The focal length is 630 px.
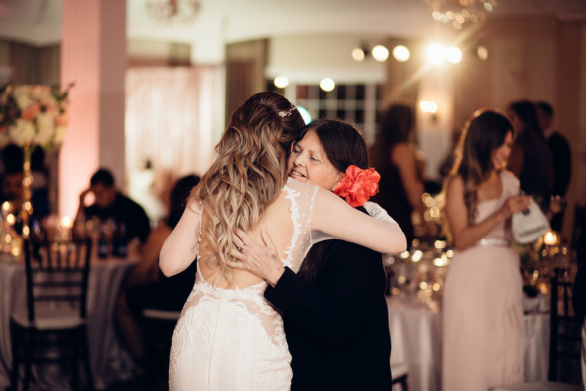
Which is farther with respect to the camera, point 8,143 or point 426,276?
point 8,143

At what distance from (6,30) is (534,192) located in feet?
30.7

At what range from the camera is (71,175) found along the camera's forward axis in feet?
19.7

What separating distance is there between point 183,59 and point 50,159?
2.79 m

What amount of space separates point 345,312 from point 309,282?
0.16m

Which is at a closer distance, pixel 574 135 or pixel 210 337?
pixel 210 337

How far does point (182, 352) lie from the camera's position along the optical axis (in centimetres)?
174

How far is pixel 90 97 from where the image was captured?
599 centimetres

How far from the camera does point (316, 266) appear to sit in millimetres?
1764

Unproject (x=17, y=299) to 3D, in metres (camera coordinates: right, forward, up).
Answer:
(-1.90, 4.36, -0.71)

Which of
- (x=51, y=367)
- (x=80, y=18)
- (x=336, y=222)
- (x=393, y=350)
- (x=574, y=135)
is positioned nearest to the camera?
(x=336, y=222)

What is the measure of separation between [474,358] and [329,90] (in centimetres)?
858

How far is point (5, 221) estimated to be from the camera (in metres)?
4.73

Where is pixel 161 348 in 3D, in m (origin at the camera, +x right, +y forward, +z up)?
(-1.00, 4.78, -1.15)

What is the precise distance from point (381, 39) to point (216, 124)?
3.09 m

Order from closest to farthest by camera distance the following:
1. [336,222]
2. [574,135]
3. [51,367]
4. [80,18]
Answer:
[336,222], [51,367], [80,18], [574,135]

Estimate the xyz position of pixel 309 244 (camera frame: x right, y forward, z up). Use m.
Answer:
(0.04, 1.71, -0.13)

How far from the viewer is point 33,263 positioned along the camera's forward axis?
442 cm

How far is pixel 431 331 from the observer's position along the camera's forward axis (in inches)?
122

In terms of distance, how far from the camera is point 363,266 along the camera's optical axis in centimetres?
170

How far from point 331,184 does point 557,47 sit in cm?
890

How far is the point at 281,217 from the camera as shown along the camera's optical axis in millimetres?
1685

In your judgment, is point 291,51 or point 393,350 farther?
point 291,51
